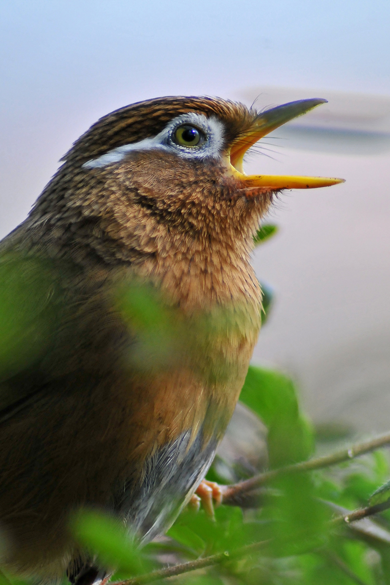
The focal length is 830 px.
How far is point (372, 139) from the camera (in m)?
0.18
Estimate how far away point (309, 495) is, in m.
0.15
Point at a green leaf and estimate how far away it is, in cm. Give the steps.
Location: (278, 415)
Edge pixels: (253, 366), (299, 460)
Span in pixels = √((299 − 253)² + (460 − 366)²) = 105 px
Real span ≈ 1.9 cm
Depth = focal length × real span / span in pixels = 830 × 1.9 / 105 = 15.0 cm
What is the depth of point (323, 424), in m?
0.15
